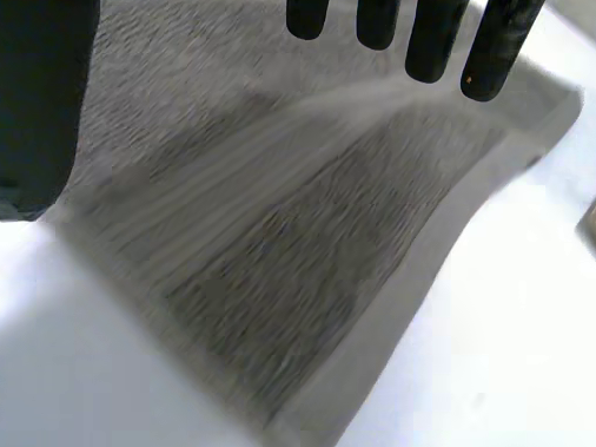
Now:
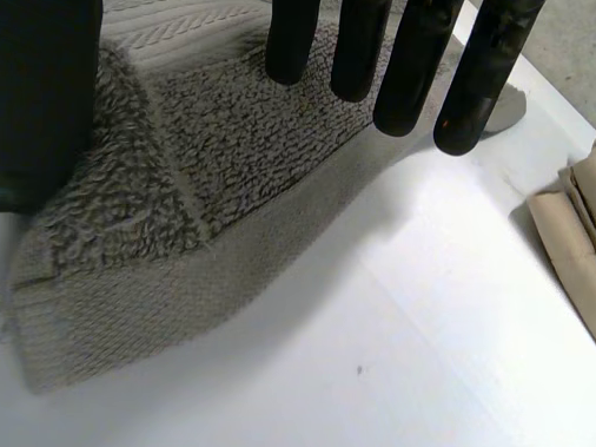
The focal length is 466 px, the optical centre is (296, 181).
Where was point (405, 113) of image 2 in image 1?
moved
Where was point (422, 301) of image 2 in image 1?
[509, 337]
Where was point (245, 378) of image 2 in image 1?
[400, 425]
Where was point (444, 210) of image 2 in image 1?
[516, 246]
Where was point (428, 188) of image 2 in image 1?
[500, 228]
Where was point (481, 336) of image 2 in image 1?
[558, 357]
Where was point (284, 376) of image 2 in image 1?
[423, 419]
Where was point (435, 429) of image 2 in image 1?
[532, 441]
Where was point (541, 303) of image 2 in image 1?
out of view
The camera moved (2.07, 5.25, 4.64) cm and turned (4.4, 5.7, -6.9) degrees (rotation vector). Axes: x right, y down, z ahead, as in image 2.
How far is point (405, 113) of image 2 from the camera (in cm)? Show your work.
In image 1: it moved, so can't triangulate
Depth ≈ 13.5 cm
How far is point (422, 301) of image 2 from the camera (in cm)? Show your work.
In image 1: (509, 337)
Lens distortion: small
Without the rotation = (509, 337) rotated by (-4.4, -5.7, 6.9) degrees = (439, 393)
Disparity in y = 393 − 301 = 92 px
Pixels from centre = 393 − 181 = 212 px
Depth = (focal length × move down − pixels from centre × move ahead) ÷ disparity = (466 × 5.25 − 212 × 4.64) ÷ 92 = (2446.5 − 983.68) ÷ 92 = 1462.82 ÷ 92 = 15.9 cm
